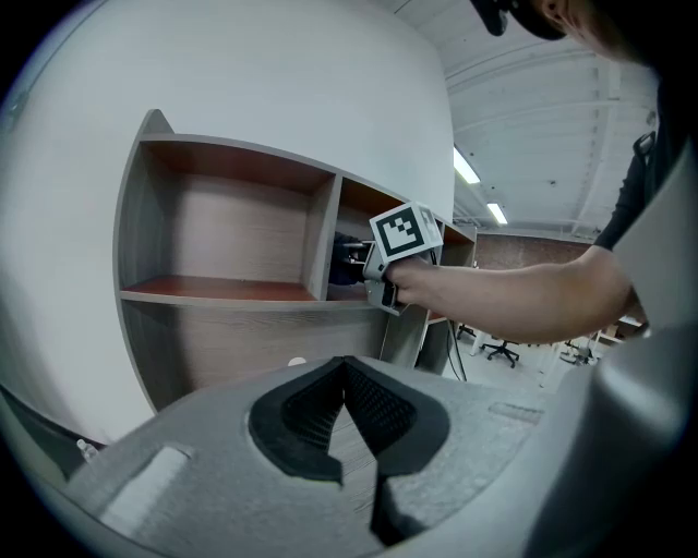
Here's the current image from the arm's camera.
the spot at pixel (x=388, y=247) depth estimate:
0.213m
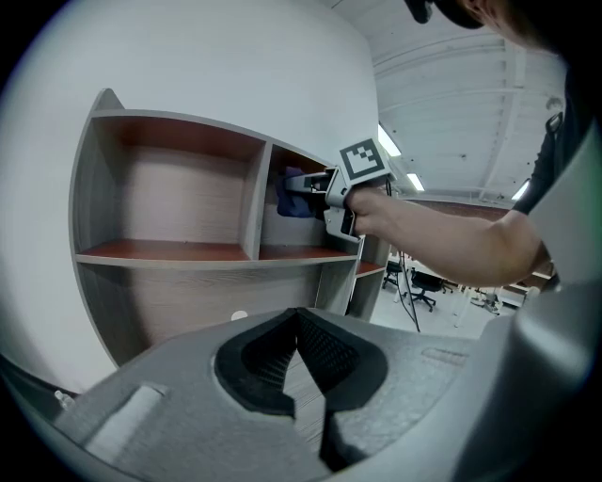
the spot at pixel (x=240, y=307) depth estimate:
0.374m
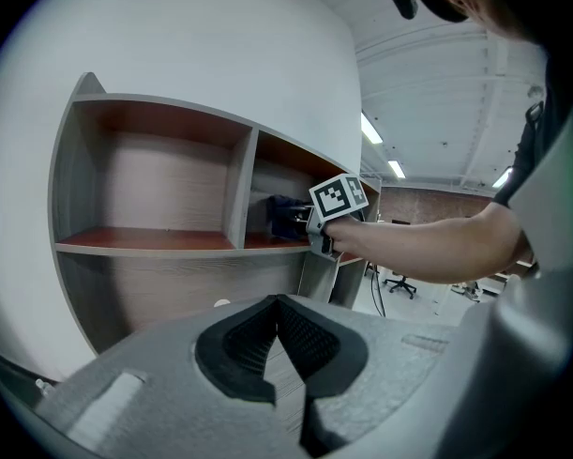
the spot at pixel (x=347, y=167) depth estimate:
0.605m
